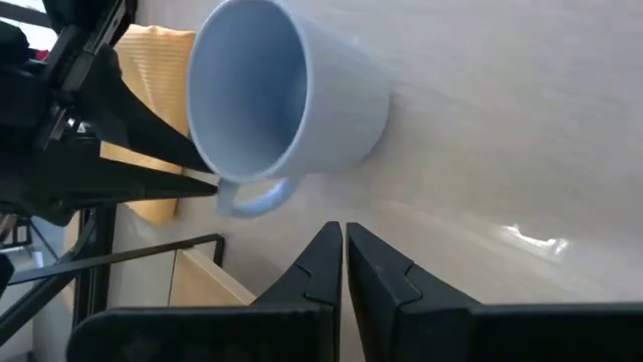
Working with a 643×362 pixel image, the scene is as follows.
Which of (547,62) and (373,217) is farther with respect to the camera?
(373,217)

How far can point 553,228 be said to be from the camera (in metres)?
0.162

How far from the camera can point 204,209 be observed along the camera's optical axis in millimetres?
331

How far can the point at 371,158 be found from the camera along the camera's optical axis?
0.717ft

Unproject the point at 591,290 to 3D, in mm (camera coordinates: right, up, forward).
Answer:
(130, -52, 155)

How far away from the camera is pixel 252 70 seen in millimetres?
200

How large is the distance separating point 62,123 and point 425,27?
7.95 inches

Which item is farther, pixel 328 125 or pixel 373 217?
pixel 373 217

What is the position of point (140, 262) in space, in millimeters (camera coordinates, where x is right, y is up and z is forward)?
(-235, -105, 421)

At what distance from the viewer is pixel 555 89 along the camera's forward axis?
0.158 meters

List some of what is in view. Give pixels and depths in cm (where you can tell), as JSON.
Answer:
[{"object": "handle", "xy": [251, 199]}, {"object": "mug", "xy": [291, 101], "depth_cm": 23.3}]

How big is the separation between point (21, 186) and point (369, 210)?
180 mm

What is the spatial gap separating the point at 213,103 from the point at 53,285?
0.424 metres

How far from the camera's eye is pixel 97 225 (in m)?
0.447

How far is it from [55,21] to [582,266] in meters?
0.291

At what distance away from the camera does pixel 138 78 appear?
335mm

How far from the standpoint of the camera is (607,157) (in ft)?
0.487
